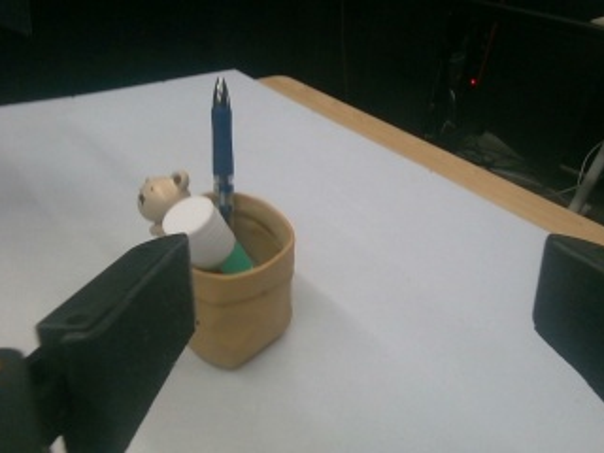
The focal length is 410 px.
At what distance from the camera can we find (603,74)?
1.384 m

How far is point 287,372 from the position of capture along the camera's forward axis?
0.246 meters

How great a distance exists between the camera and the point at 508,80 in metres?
1.798

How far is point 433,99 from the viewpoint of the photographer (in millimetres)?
1773

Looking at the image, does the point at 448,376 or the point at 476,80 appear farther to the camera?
the point at 476,80

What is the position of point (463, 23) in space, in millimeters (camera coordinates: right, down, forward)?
(747, -939, 1852)

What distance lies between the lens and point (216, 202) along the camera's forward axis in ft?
0.826

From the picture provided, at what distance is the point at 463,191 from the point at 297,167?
0.590ft

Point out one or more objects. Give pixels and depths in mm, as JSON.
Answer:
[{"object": "cup", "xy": [246, 284], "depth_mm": 205}]

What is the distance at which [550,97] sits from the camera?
1593mm

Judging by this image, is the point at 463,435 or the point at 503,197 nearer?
the point at 463,435

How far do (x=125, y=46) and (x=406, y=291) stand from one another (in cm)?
115.0

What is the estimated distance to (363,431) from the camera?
0.220 metres

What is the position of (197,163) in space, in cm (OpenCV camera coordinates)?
(-11.0, -6.7, 43.9)

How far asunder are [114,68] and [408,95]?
101.7 cm

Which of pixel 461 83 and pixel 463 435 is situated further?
pixel 461 83

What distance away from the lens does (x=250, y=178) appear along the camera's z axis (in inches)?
16.59

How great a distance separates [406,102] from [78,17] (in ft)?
3.620
